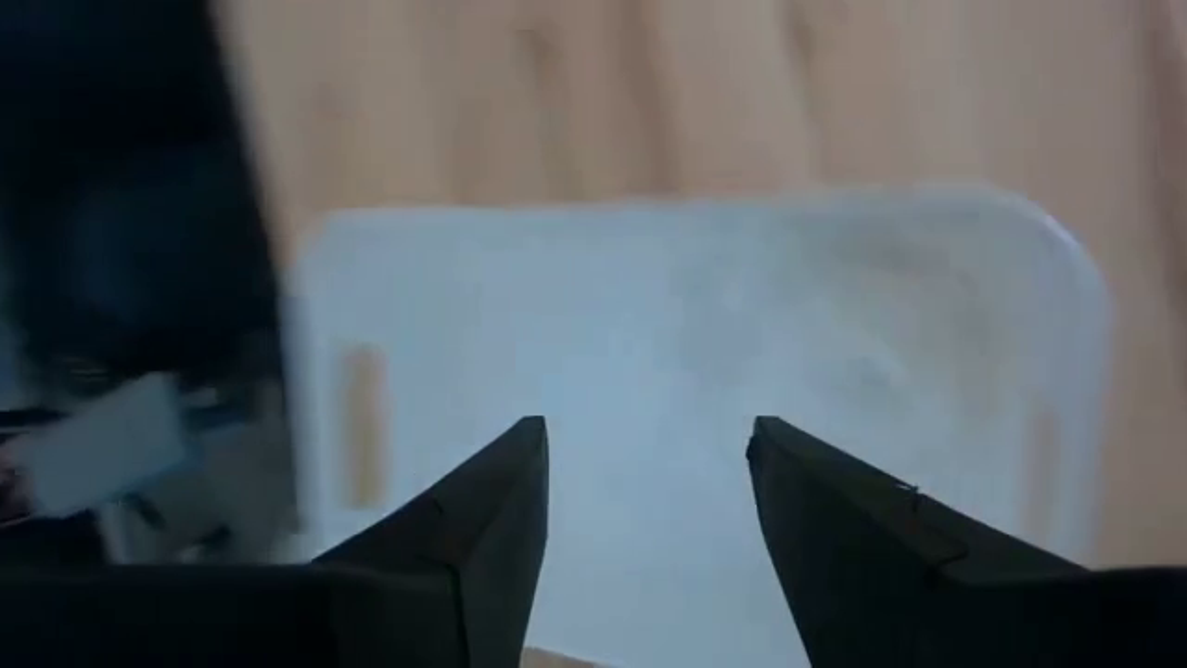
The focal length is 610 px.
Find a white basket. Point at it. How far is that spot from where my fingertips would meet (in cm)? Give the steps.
Where the fingertips would meet: pixel (659, 441), depth ~ 10.9 cm
White basket: pixel (705, 353), depth ~ 21.4 cm
Forward = object depth - fingertip depth = 21.4 - 10.9 = 10.5 cm
Right of the fingertips ~ 2.7 cm
Down from the fingertips ~ -1.3 cm
Distance = sqrt(forward**2 + right**2 + down**2) = sqrt(10.5**2 + 2.7**2 + (-1.3)**2) = 10.9 cm
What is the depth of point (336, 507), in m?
0.29
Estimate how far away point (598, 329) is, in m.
0.23
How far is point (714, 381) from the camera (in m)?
0.21
